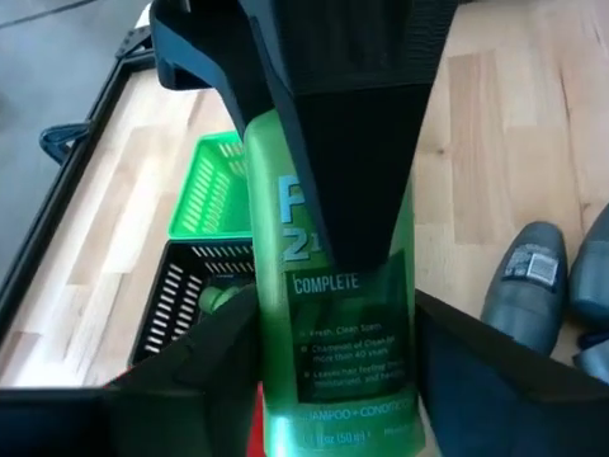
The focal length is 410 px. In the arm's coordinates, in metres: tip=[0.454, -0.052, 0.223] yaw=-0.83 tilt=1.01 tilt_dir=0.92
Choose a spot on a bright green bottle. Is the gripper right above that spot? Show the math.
Bright green bottle: pixel (334, 292)
Where the gripper would land: (334, 303)
Gap right in the image ≈ 0.004 m
Gap up in the image ≈ -0.010 m (as if seen from straight overhead; perspective puts the point's pixel above the landing spot)
Image right, in the arm's axes = (cos(yaw), sin(yaw)) = (cos(-0.83), sin(-0.83)) = (0.675, -0.738)
Image up, in the arm's axes = (-sin(yaw), cos(yaw)) = (0.738, 0.675)
Move = gap right * image right + gap up * image up = 0.004 * (0.675, -0.738) + (-0.010) * (0.738, 0.675) = (-0.005, -0.010) m
Goal = tip + move = (0.454, -0.052) + (-0.005, -0.010) = (0.449, -0.062) m
Distance to move = sqrt((-0.005)^2 + (-0.010)^2) = 0.011 m
Lined up (within 0.02 m)? 0.011 < 0.02, so yes
